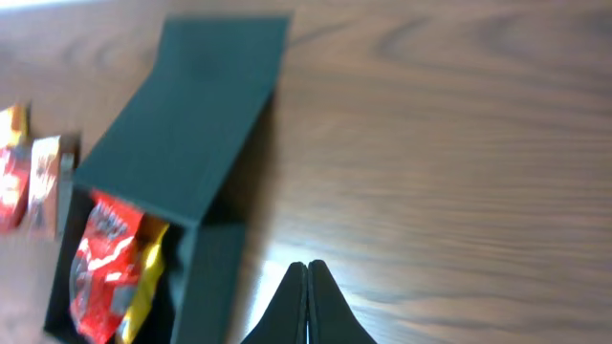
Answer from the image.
Straight-line distance, the container at pixel [206, 288] to the point at [132, 100]? (Unit: mm) Answer in JSON.

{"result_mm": 262}

Need depth of the container at pixel [206, 288] from the camera. (Unit: mm) Answer in JSON.

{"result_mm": 309}

The point at [132, 100] vs the point at [376, 234]: how much deeper into the scene is the first? (Unit: mm) Answer in JSON.

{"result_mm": 108}

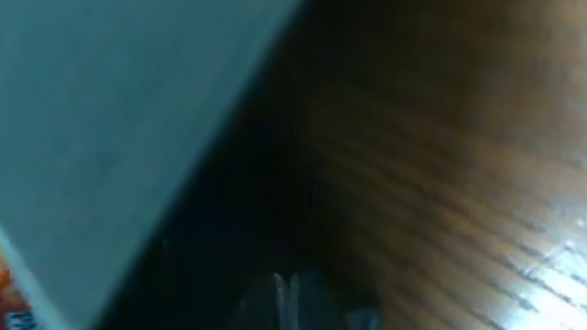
Straight-line distance, the point at [313, 206] to the raised lid at pixel [154, 0]? (Unit: mm) Answer in JSON.

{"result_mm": 74}

Need depth of the raised lid at pixel [154, 0] from the camera. (Unit: mm) Answer in JSON.

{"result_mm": 151}

The point at [236, 229] vs the point at [328, 148]: how much deeper into the scene is the first? (Unit: mm) Answer in JSON.

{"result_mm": 30}

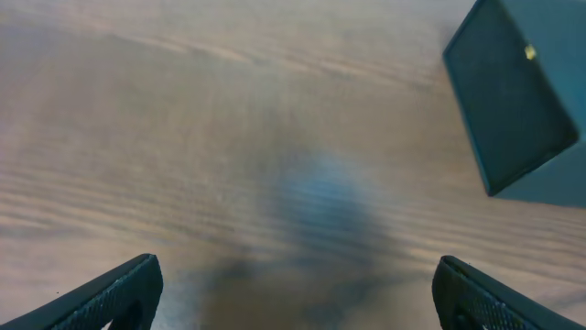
Straight-line distance, the point at [255, 203] to the point at [415, 20]? (Unit: mm) Answer in JSON.

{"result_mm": 318}

Need depth of the point at [195, 21] from the camera. (Unit: mm) Answer in JSON.

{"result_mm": 309}

The point at [142, 98] vs the point at [255, 203]: how much deeper into the scene is the first? (Unit: mm) Answer in JSON.

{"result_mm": 35}

